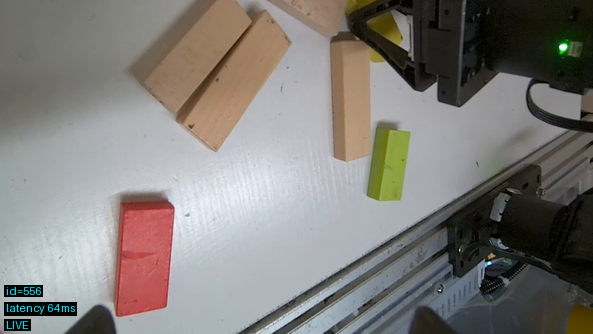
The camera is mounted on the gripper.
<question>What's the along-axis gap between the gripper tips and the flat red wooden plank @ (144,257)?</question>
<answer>8.2 cm</answer>
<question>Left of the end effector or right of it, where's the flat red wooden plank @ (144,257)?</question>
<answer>left</answer>
